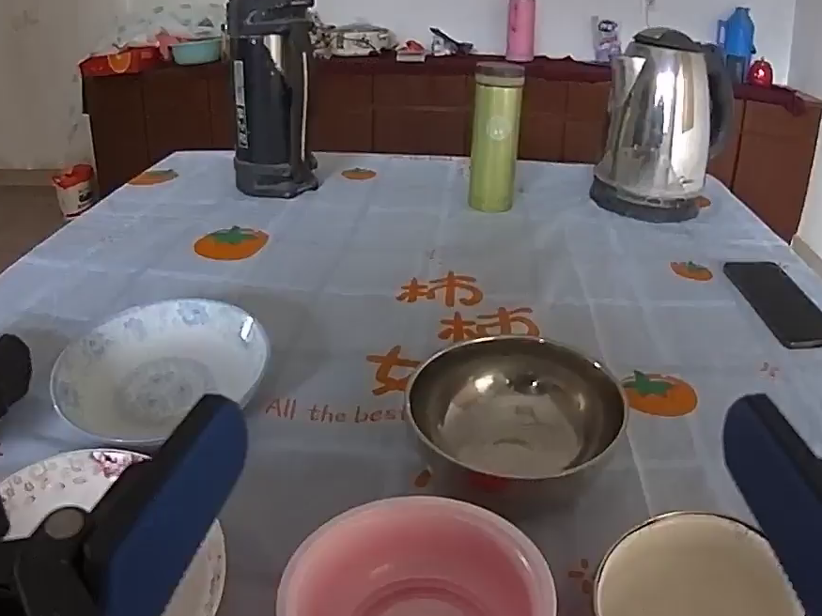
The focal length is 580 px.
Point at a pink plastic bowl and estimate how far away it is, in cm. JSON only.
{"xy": [417, 608], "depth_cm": 24.2}
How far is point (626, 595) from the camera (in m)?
0.236
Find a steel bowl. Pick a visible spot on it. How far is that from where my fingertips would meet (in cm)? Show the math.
Where the fingertips would meet: at (486, 395), depth ≈ 12.9 cm
Steel bowl: at (511, 413), depth ≈ 34.1 cm
Forward = object depth - fingertip depth = 34.1 - 12.9 = 21.2 cm
Right of the fingertips ≈ 1.7 cm
Down from the fingertips ≈ 7.2 cm
Total distance = √(forward² + right² + down²) = √(21.2² + 1.7² + 7.2²) = 22.5 cm
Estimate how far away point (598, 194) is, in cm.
77.9
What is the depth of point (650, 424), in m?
0.379
